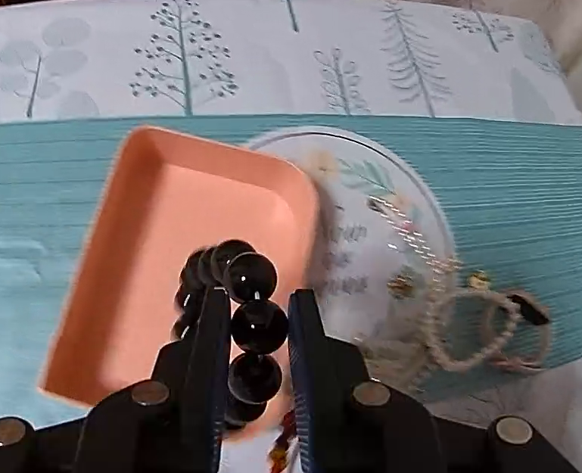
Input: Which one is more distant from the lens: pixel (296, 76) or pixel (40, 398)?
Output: Pixel (296, 76).
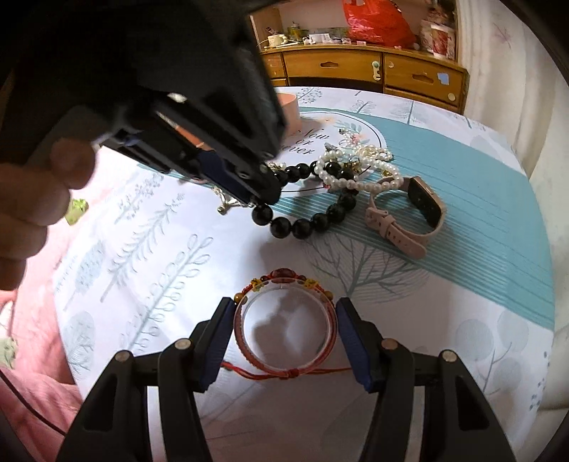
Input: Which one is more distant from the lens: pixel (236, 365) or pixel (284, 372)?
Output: Pixel (236, 365).
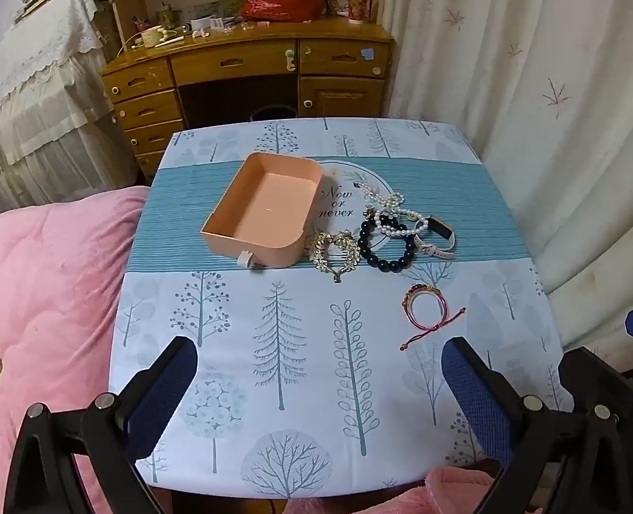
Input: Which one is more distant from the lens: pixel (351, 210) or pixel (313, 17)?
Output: Pixel (313, 17).
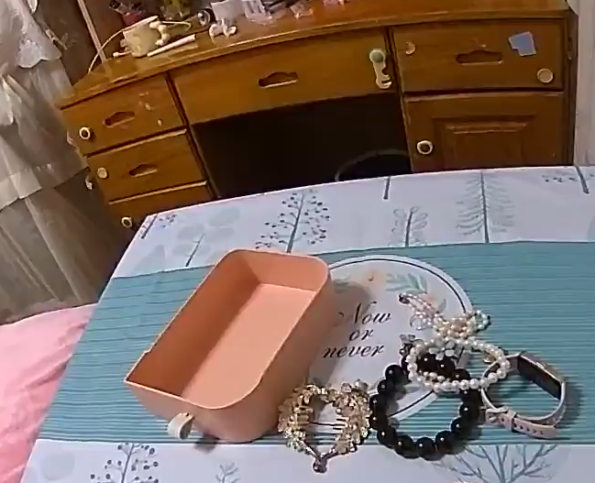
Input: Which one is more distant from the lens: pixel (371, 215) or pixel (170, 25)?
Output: Pixel (170, 25).
